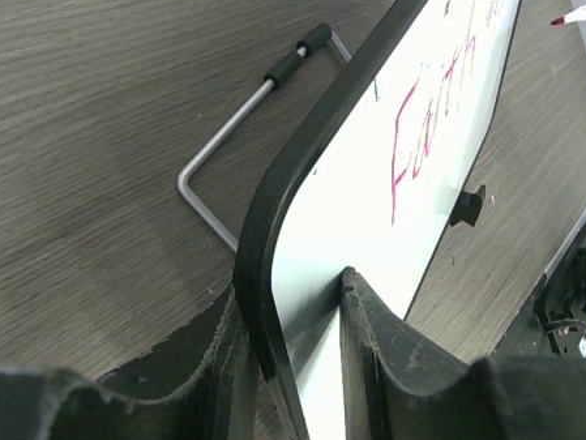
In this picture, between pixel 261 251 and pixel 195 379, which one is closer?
pixel 195 379

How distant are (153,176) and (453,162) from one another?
0.15m

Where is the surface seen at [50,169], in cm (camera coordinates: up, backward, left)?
(2.0, -20.3, 9.5)

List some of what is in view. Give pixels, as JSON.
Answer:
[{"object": "bent wire leg", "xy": [227, 129]}]

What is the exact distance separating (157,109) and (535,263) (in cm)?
38.0

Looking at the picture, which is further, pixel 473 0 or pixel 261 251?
pixel 473 0

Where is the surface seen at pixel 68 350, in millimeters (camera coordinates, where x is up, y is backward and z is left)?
(-50, -198, 86)

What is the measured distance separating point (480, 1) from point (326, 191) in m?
0.14

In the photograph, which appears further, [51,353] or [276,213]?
[51,353]

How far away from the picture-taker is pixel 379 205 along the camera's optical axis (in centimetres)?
15.7

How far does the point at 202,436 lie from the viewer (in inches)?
2.57

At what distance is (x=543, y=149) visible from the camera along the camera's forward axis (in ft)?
1.68

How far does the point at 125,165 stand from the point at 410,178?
122 millimetres

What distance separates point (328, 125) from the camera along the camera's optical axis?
0.337 ft

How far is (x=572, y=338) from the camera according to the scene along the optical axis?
47.8 centimetres

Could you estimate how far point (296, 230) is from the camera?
0.10 metres

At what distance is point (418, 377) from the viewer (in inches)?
2.88

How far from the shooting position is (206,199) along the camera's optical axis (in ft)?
0.81
